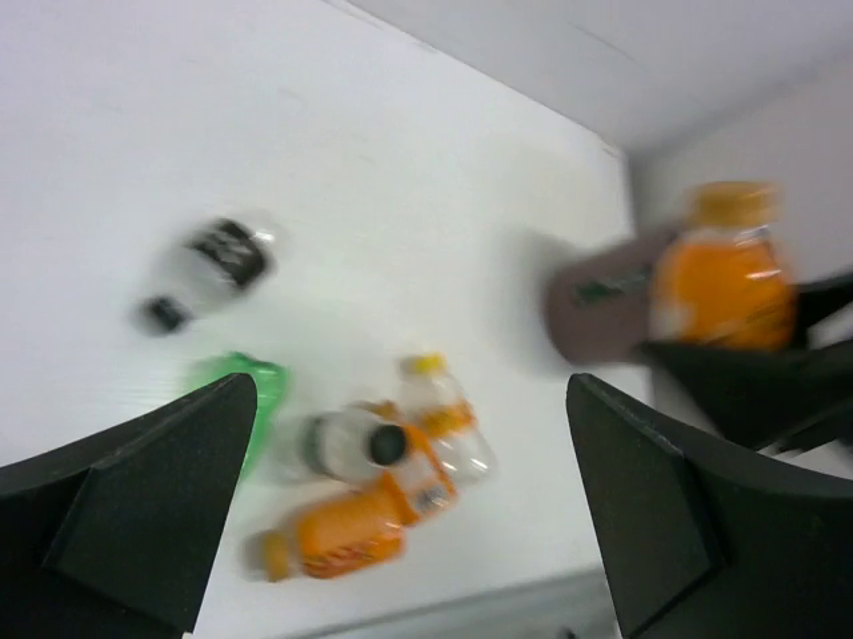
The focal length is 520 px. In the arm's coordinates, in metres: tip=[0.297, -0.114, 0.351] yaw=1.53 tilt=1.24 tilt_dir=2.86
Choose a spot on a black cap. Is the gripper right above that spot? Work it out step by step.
Black cap: at (387, 442)
Where the gripper would land: (178, 444)
Offset right in the image ≈ 0.111 m
Offset up in the image ≈ -0.002 m
Image right, in the arm's axes = (cos(yaw), sin(yaw)) = (cos(1.53), sin(1.53)) = (0.041, 0.999)
Image up, in the arm's axes = (-sin(yaw), cos(yaw)) = (-0.999, 0.041)
Move = offset right × image right + offset up × image up = 0.111 × (0.041, 0.999) + (-0.002) × (-0.999, 0.041) = (0.007, 0.111) m
Target = tip + move = (0.297, -0.114) + (0.007, 0.111) = (0.304, -0.003) m
Length of the move = √(0.007² + 0.111²) = 0.111 m
Lined up (within 0.02 m)? 0.111 ≥ 0.02, so no
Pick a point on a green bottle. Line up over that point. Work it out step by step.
Green bottle: at (271, 376)
Where the gripper would land: (178, 444)
Offset right in the image ≈ 0.053 m
Offset up in the image ≈ 0.052 m
Image right, in the arm's axes = (cos(yaw), sin(yaw)) = (cos(1.53), sin(1.53)) = (0.041, 0.999)
Image up, in the arm's axes = (-sin(yaw), cos(yaw)) = (-0.999, 0.041)
Move = offset right × image right + offset up × image up = 0.053 × (0.041, 0.999) + 0.052 × (-0.999, 0.041) = (-0.050, 0.055) m
Target = tip + move = (0.297, -0.114) + (-0.050, 0.055) = (0.247, -0.059) m
Length of the move = √((-0.050)² + 0.055²) = 0.074 m
Already lined up (within 0.02 m)? 0.074 ≥ 0.02, so no
